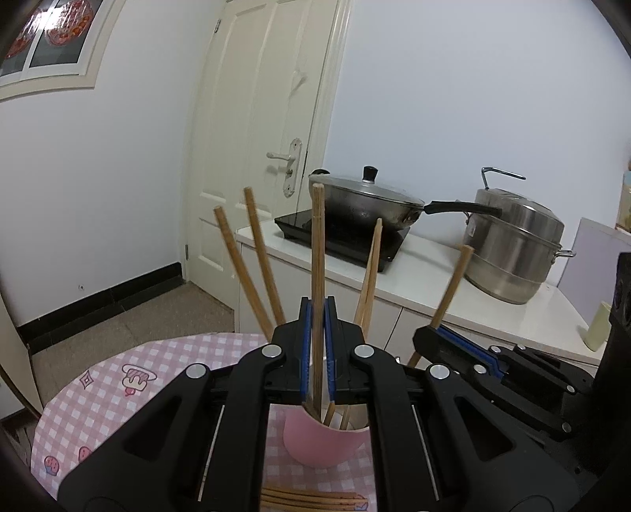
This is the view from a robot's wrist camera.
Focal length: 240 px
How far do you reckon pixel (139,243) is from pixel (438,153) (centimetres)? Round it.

161 centimetres

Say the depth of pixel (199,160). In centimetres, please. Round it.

124 centimetres

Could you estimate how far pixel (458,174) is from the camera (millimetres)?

709 millimetres

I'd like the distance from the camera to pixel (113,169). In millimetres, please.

919 millimetres

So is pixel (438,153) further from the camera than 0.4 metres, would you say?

yes

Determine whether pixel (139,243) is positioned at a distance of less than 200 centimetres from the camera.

yes

